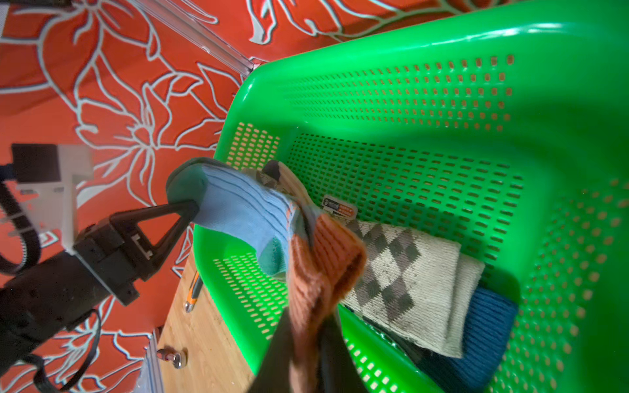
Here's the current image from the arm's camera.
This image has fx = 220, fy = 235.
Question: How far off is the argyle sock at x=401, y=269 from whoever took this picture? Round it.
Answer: ~19 centimetres

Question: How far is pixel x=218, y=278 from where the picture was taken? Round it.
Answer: ~27 centimetres

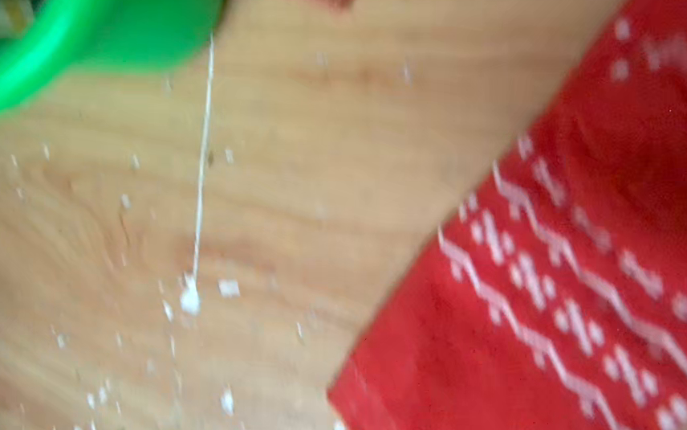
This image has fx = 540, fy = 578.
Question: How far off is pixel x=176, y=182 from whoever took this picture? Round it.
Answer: ~25 centimetres

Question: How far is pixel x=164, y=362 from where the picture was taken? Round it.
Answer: ~25 centimetres

